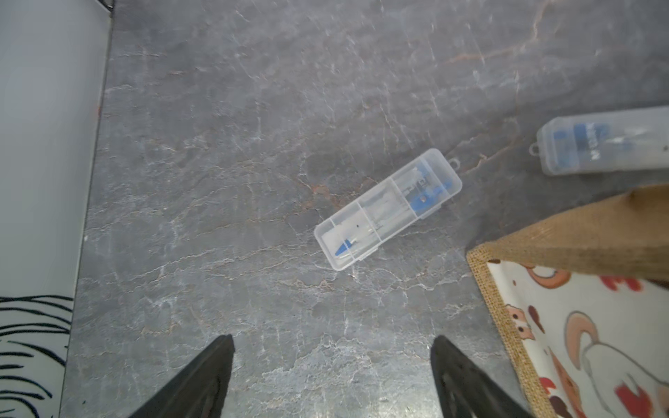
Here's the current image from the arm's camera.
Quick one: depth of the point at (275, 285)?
It's 21.6 cm away.
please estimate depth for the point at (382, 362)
About 19.4 cm.
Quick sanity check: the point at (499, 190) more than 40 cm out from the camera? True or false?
False.
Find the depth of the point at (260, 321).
Estimated at 21.4 cm.
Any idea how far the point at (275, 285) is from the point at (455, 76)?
~24.8 cm
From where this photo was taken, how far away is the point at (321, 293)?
20.9 cm, roughly.
